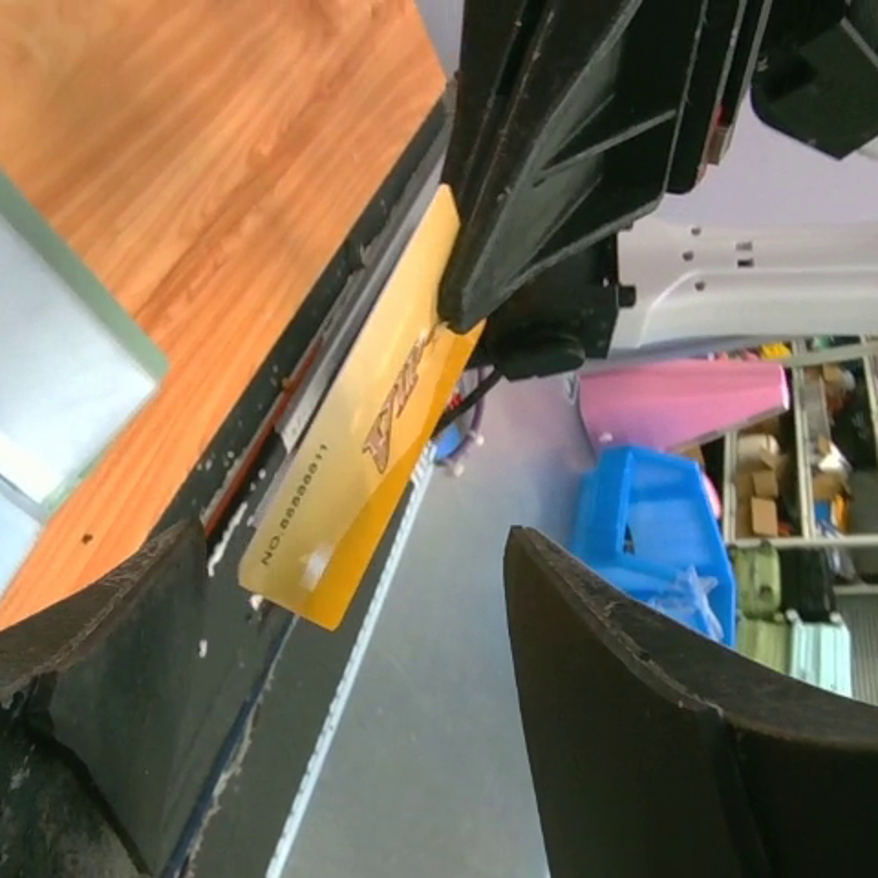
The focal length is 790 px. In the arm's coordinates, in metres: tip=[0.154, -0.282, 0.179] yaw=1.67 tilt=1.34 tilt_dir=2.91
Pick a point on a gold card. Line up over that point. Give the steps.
Gold card: pixel (328, 513)
Where the gripper would land: (306, 544)
Gap right in the image ≈ 0.004 m
Gap up in the image ≈ 0.007 m
Image right, in the arm's axes = (cos(yaw), sin(yaw)) = (cos(1.67), sin(1.67)) = (-0.099, 0.995)
Image up, in the arm's axes = (-sin(yaw), cos(yaw)) = (-0.995, -0.099)
Move = gap right × image right + gap up × image up = 0.004 × (-0.099, 0.995) + 0.007 × (-0.995, -0.099) = (-0.007, 0.003) m
Target = tip + move = (0.154, -0.282) + (-0.007, 0.003) = (0.147, -0.279) m
Length of the move = √((-0.007)² + 0.003²) = 0.008 m
Lined up already (within 0.02 m)? 0.008 < 0.02, so yes
